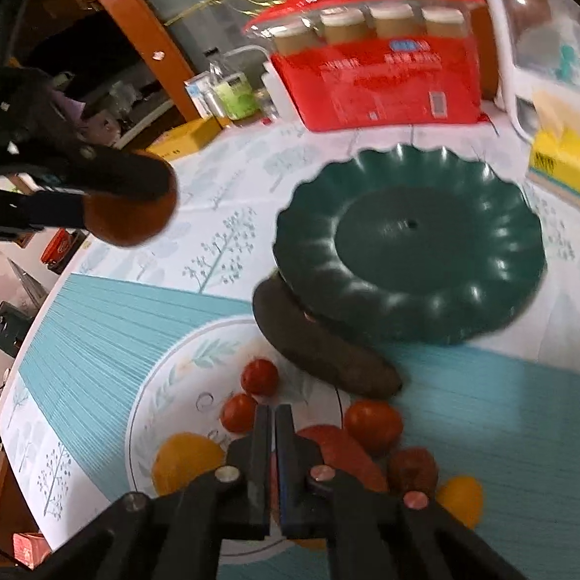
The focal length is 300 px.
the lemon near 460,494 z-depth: 4.6 in
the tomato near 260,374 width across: 1.1 in
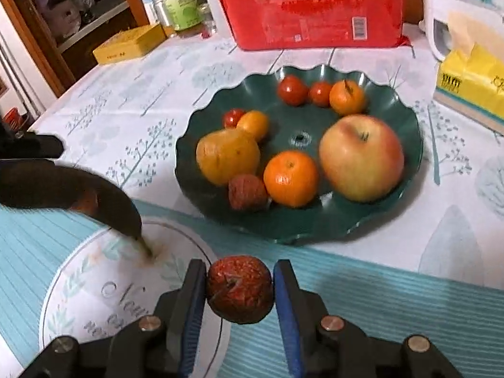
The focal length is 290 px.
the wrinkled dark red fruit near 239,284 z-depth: 4.4 in
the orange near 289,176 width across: 1.7 in
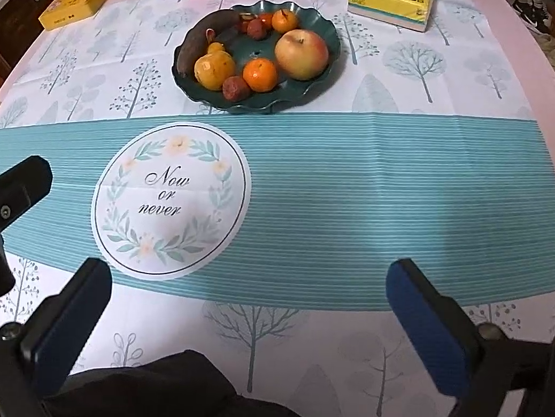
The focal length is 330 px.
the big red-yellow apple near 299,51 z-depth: 14.7 in
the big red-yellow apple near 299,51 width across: 2.6 in
